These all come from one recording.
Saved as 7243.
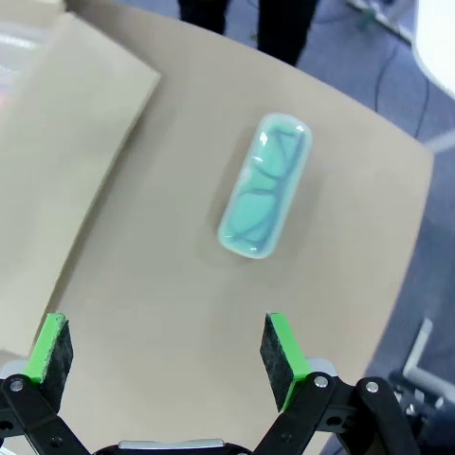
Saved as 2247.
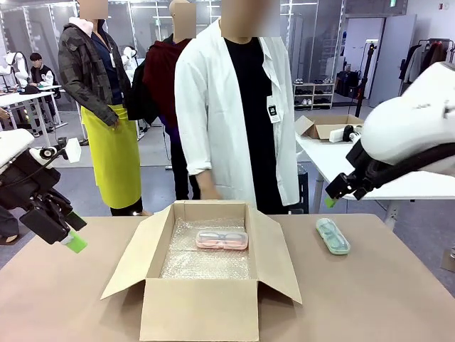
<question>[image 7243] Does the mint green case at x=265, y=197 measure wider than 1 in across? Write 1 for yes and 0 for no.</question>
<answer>1</answer>
